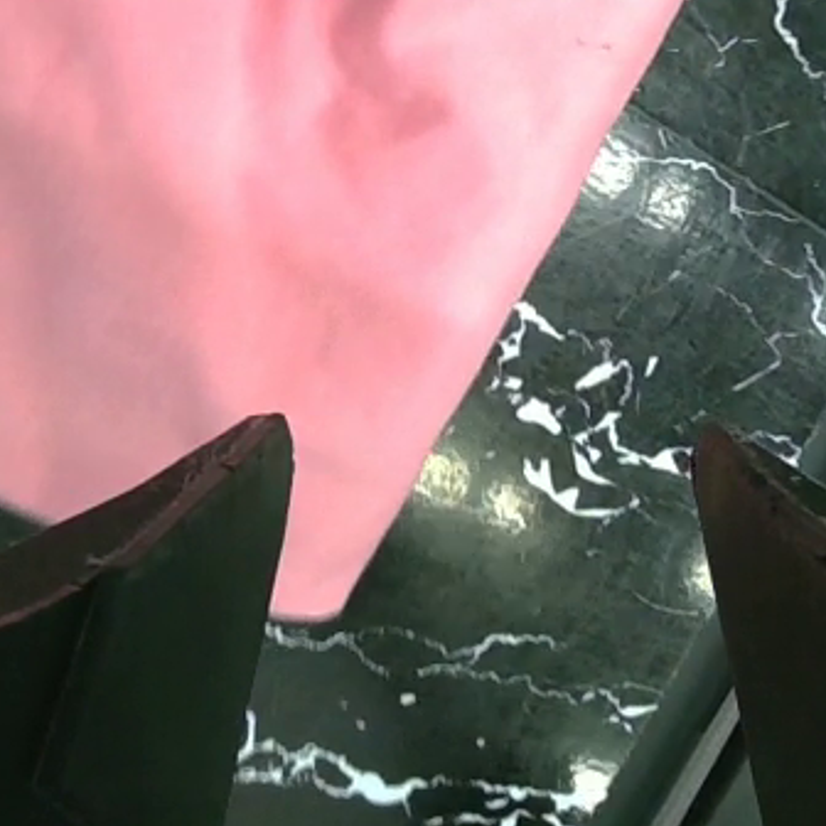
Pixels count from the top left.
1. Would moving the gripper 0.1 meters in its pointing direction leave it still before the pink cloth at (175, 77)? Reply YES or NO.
NO
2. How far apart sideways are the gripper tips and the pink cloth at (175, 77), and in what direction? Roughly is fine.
6 centimeters to the left
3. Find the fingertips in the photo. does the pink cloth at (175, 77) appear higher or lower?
higher
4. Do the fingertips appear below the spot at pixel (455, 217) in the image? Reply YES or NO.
YES
